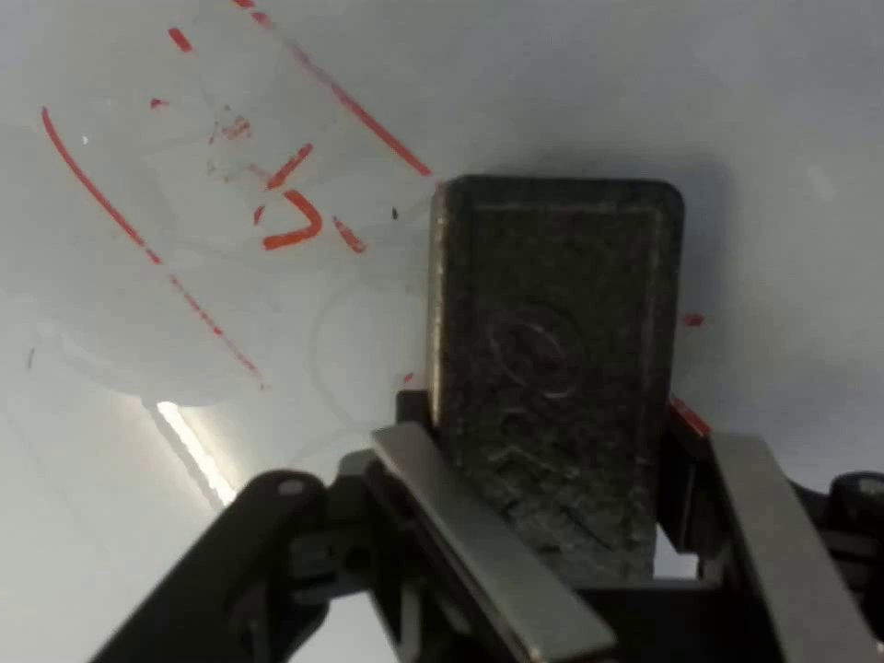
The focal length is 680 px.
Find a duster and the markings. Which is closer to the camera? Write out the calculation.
Duster: at (557, 277), depth ≈ 13.5 cm
Markings: at (313, 221), depth ≈ 18.1 cm
Depths: 13.5 < 18.1
Closer to the camera: duster
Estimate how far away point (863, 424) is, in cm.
16.2
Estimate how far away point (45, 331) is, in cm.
19.7
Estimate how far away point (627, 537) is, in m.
0.14
